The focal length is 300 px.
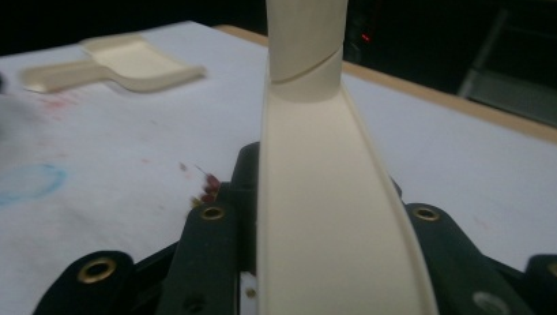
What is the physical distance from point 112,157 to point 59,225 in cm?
7.5

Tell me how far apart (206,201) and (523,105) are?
5.300 ft

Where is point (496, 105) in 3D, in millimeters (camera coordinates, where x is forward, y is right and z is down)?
(1390, 1028, -244)

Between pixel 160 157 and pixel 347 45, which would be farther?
pixel 347 45

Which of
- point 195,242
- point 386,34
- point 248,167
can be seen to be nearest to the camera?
point 195,242

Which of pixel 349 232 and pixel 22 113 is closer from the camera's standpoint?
pixel 349 232

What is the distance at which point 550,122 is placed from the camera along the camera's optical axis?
1.281m

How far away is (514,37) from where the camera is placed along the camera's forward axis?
4.084 feet

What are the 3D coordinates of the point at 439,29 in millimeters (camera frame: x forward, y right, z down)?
(1445, 788, -628)

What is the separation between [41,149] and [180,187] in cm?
13.8

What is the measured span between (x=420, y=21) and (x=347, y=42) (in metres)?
0.392

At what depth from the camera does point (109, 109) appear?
31.7 cm

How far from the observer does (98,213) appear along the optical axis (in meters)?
0.206

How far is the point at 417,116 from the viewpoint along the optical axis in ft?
1.145

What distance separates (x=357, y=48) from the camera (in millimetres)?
1765

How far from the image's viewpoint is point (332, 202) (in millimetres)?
75

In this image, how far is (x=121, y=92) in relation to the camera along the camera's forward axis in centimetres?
34.9

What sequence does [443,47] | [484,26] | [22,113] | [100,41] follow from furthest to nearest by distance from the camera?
[443,47], [484,26], [100,41], [22,113]

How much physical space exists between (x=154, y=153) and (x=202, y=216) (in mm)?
213

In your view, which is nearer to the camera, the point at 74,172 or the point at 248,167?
the point at 248,167

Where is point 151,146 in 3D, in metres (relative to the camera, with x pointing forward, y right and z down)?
(0.270, -0.116, -0.010)

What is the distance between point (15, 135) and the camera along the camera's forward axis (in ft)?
0.886

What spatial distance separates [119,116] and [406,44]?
164.2 centimetres
